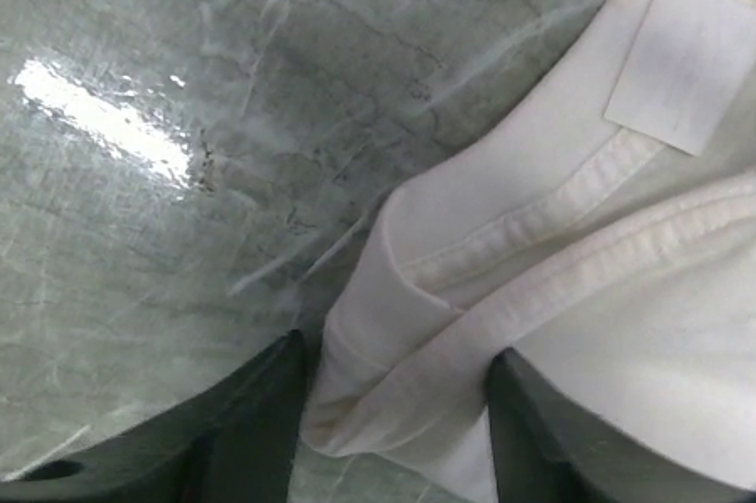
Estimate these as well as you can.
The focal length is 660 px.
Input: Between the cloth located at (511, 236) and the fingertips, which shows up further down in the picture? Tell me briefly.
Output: In the picture, the fingertips appear further down.
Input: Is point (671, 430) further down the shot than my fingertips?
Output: Yes.
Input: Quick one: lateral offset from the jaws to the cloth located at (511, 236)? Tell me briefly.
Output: About 2.5 cm right.
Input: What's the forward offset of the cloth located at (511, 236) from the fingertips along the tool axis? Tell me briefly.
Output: Approx. 1.7 cm.
